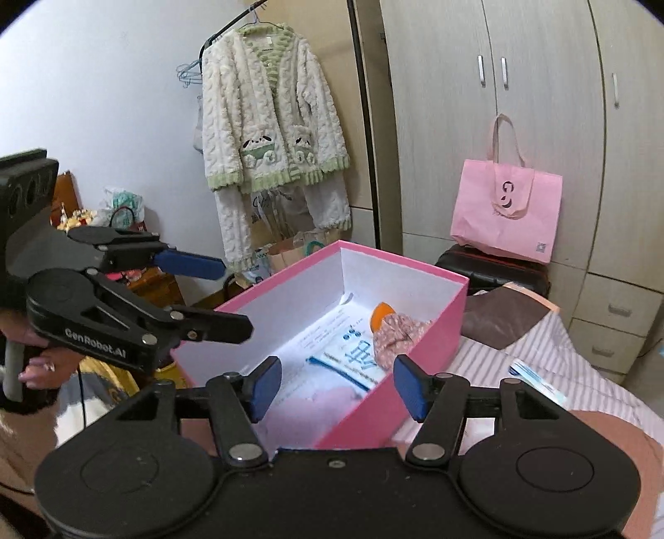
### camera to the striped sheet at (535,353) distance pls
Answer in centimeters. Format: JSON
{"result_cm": 41}

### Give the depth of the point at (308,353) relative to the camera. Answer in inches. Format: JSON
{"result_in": 16}

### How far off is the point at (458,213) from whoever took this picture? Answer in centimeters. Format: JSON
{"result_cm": 86}

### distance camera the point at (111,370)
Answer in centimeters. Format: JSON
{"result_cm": 88}

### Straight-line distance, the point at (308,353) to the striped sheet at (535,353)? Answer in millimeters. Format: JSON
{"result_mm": 356}

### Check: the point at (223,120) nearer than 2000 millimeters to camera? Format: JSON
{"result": true}

